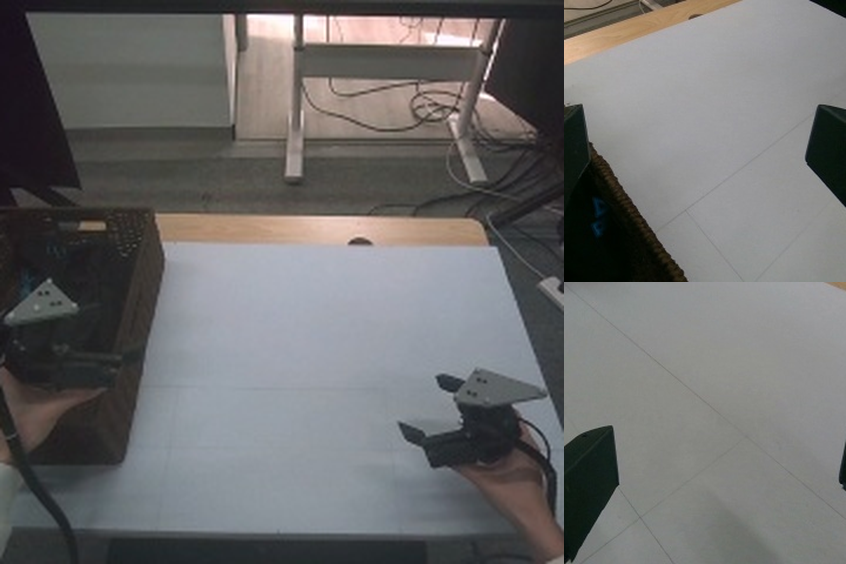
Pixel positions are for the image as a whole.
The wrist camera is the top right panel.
How far away does the white worktop at x=714, y=100 sit from the point where this was shot? Use a full sentence. -> The distance from the camera to the white worktop at x=714, y=100 is 37.5 centimeters.
Depth reading at point x=716, y=182? Tell me briefly. -> From the lens, point x=716, y=182 is about 29.4 centimeters away.
What's the camera's distance to point x=687, y=177? Tell me briefly. -> The camera sees point x=687, y=177 at a depth of 29.2 centimeters.
Please tell me whether point x=802, y=149 or point x=669, y=244 is farther from the camera. Use a full sentence. -> In terms of distance to the camera, between point x=802, y=149 and point x=669, y=244 the larger belongs to point x=802, y=149.
Give the depth of point x=804, y=232 relative to the camera. Tell me briefly. -> In camera coordinates, point x=804, y=232 has a depth of 27.5 centimeters.
what's the gap in depth from point x=763, y=173 to point x=651, y=35
Use a full sentence. -> How much farther point x=651, y=35 is than point x=763, y=173 from the camera: 13.9 centimeters.
